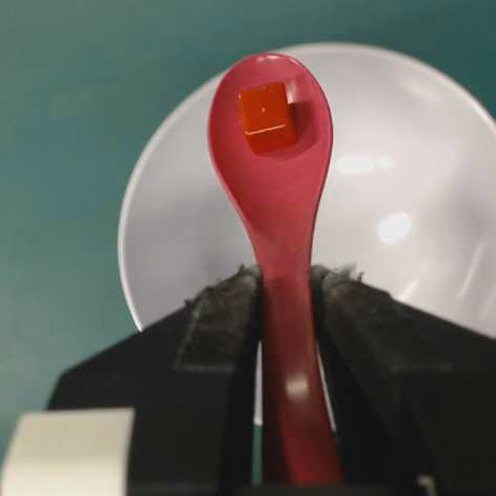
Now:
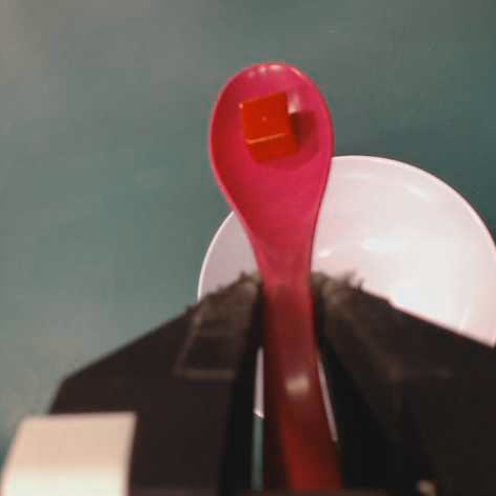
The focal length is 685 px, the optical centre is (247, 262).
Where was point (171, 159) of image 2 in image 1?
[98, 80]
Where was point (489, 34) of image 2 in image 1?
out of view
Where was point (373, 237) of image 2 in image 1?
[352, 161]
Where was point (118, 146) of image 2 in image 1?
[34, 68]
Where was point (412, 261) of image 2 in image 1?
[403, 189]
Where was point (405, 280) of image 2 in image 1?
[395, 214]
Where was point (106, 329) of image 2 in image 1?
[20, 292]
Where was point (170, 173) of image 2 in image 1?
[97, 96]
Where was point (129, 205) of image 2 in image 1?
[47, 138]
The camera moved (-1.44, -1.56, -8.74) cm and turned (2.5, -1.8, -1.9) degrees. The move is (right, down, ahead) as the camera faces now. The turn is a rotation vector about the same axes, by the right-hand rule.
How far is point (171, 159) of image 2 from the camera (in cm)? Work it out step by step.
Match in image 1: (98, 80)
Lens distortion: small
Without the rotation = (98, 80) rotated by (-2.5, 1.8, 1.9) degrees = (127, 108)
Disparity in y = 108 − 159 = -51 px
Pixels from centre = 108 − 262 = -154 px
Depth = (focal length × move down − pixels from centre × move ahead) / disparity = (685 × (-1.56) − (-154) × (-8.74)) / (-51) = (-1068.6 − 1345.96) / (-51) = -2414.56 / (-51) = 47.3 cm
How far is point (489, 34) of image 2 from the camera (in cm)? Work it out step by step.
Match in image 1: out of view, so can't triangulate
Depth by eye ≈ 46.0 cm
